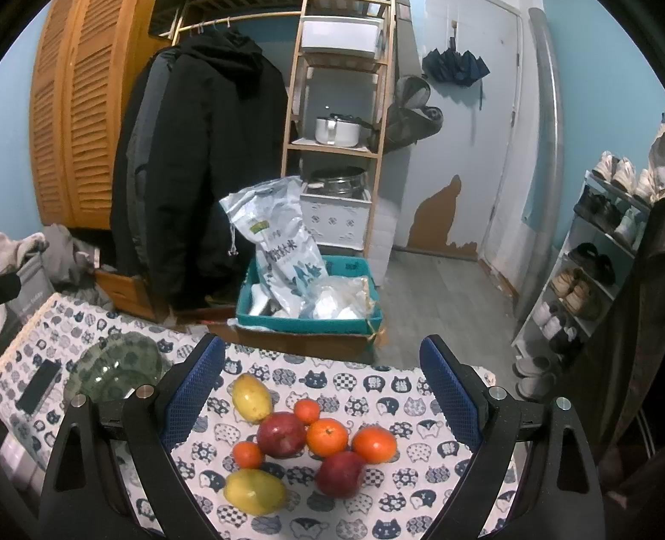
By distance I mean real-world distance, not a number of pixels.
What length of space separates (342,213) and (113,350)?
0.724 metres

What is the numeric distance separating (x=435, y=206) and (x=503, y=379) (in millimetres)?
1137

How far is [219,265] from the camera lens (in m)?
0.717

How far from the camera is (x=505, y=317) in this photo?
1.251m

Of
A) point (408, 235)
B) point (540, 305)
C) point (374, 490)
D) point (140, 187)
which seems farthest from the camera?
point (408, 235)

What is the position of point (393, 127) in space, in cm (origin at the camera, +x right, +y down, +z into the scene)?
(19.9, -45.6, 74.7)

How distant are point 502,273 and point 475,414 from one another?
6.117ft

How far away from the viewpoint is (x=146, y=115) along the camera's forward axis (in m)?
0.478

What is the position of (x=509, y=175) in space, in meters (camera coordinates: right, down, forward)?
(1.196, -0.627, 1.394)

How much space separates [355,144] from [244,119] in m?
0.360

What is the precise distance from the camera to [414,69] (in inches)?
25.68

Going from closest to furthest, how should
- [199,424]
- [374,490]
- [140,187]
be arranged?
[374,490]
[199,424]
[140,187]

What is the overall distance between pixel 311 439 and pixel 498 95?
193.3 cm

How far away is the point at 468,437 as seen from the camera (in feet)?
0.214

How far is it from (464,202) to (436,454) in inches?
63.78

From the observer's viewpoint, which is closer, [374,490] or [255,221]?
[374,490]

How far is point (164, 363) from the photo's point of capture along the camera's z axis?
39.2 cm

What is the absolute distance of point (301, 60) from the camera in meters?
0.800

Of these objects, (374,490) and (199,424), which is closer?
(374,490)

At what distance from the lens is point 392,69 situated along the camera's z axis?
0.653 meters

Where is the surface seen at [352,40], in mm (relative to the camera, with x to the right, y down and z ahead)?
(63, -634, 523)

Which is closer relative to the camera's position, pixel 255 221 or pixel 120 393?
pixel 120 393

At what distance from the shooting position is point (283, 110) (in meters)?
0.812
